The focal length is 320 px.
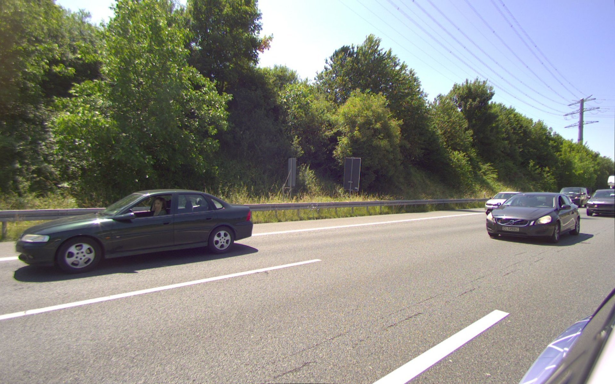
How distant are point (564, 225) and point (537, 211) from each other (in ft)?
3.44

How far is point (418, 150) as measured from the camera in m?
30.5

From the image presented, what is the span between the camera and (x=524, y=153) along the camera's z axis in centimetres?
6034

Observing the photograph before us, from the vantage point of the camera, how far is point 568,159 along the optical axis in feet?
208

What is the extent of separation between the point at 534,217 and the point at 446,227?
3.70 m

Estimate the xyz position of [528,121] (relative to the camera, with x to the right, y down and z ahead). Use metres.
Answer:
(44.03, -12.57, 62.14)

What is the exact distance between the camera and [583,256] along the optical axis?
23.3 ft

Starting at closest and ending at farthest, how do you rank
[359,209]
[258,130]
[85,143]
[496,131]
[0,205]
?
[0,205]
[85,143]
[359,209]
[258,130]
[496,131]

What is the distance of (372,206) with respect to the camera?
65.0ft

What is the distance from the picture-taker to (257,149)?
65.9ft

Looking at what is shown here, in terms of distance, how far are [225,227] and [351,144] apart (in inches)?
696

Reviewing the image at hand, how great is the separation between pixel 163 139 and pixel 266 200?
6093 millimetres

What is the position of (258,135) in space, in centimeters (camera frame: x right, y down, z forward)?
(-308, -352, 2190)

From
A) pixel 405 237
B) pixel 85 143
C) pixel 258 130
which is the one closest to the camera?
pixel 405 237

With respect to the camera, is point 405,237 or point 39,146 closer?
point 405,237

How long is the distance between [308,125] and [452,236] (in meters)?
17.8

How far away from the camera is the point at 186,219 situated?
6592 mm

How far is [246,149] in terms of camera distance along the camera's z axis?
852 inches

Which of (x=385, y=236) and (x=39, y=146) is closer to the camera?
(x=385, y=236)

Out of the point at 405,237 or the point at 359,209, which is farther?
the point at 359,209

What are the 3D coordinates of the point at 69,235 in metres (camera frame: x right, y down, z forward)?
(-3.97, 0.76, 5.39)

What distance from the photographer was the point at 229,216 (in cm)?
728

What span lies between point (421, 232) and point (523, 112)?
2958 inches
